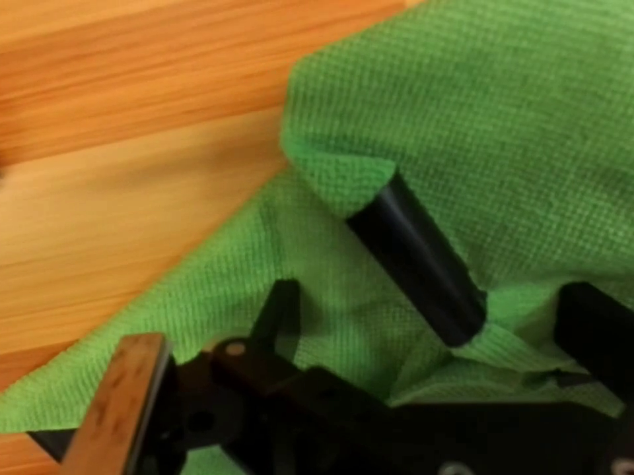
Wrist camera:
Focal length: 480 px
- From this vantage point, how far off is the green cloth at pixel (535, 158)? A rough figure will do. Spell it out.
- thirteen centimetres
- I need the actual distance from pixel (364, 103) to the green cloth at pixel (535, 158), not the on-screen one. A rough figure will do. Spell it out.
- five centimetres
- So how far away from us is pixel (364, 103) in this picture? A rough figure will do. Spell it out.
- thirteen centimetres
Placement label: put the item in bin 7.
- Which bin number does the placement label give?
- Bin 7
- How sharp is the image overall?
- Somewhat soft and blurry
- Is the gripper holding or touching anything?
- It appears to be at the green cloth, but a firm grip isn't clear
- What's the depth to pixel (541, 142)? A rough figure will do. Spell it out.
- thirteen centimetres
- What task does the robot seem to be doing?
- It seems to be handling a green cloth and a black cylindrical object on a wooden surface.
